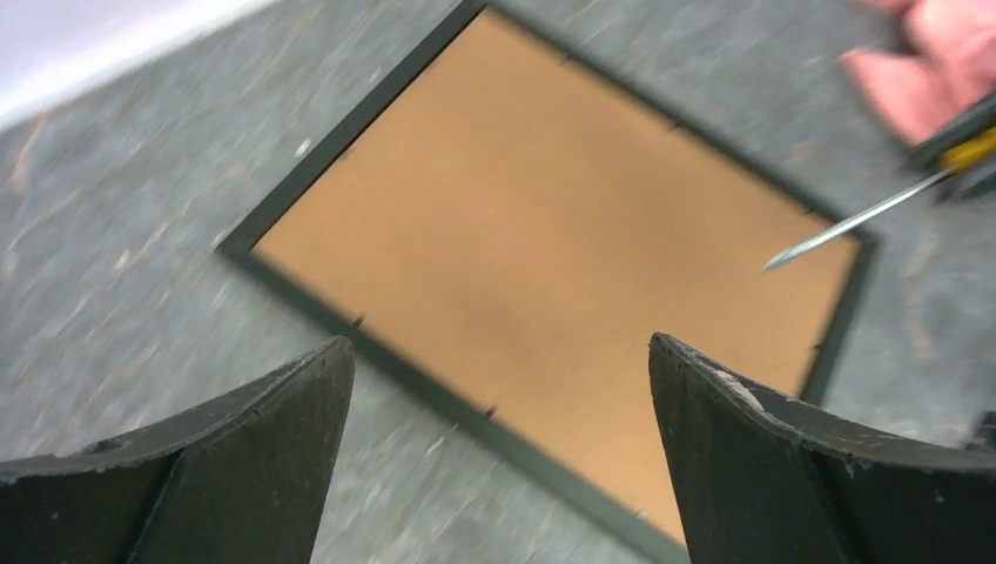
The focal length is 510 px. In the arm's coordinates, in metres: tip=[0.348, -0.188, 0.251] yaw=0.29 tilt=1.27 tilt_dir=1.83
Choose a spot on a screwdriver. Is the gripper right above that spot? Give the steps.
Screwdriver: at (956, 152)
Going straight down, the gripper lands at: (470, 429)
Error right in the image ≈ 0.206 m
Error up in the image ≈ 0.098 m
Image right, in the arm's axes = (cos(yaw), sin(yaw)) = (cos(0.29), sin(0.29)) = (0.958, 0.286)
Image up, in the arm's axes = (-sin(yaw), cos(yaw)) = (-0.286, 0.958)
Move = error right * image right + error up * image up = 0.206 * (0.958, 0.286) + 0.098 * (-0.286, 0.958) = (0.169, 0.153) m
Goal = tip + move = (0.348, -0.188) + (0.169, 0.153) = (0.517, -0.035) m
Length of the move = sqrt(0.169^2 + 0.153^2) = 0.228 m
Lined up (within 0.02 m)? 0.228 >= 0.02, so no
